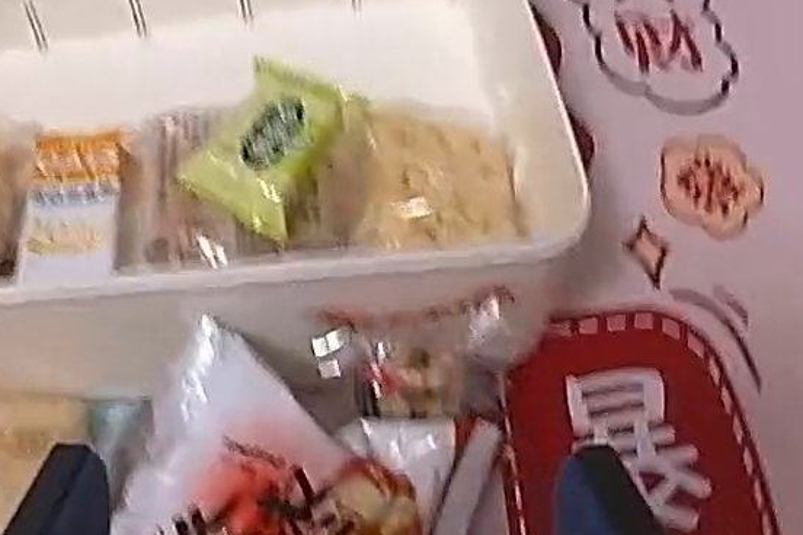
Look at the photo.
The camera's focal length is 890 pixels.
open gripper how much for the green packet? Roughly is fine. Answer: About 4 centimetres across.
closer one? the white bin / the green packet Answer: Looks like the green packet.
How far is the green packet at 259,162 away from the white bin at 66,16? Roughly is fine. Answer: Close to 20 centimetres.
